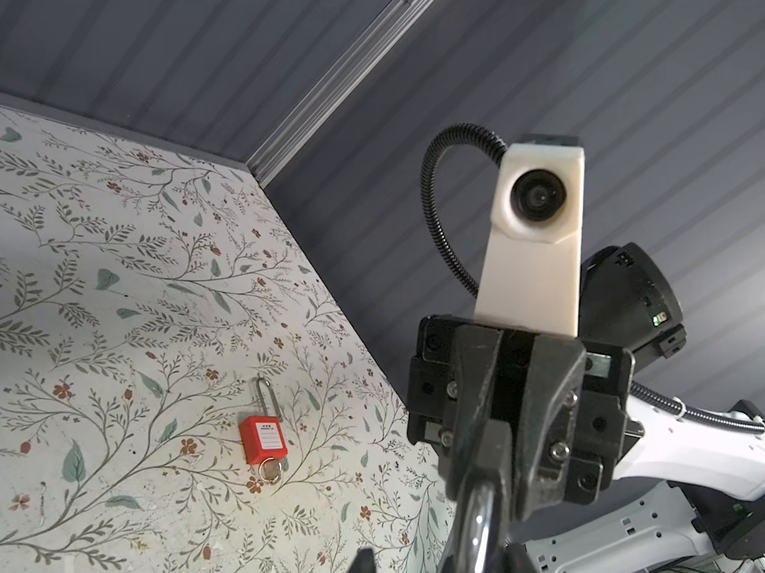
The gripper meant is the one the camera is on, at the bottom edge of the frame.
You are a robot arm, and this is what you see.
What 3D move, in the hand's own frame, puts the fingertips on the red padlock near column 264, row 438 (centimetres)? Left: 18 cm / down: 21 cm / forward: 29 cm.
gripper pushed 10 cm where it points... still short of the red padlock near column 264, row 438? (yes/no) Yes.
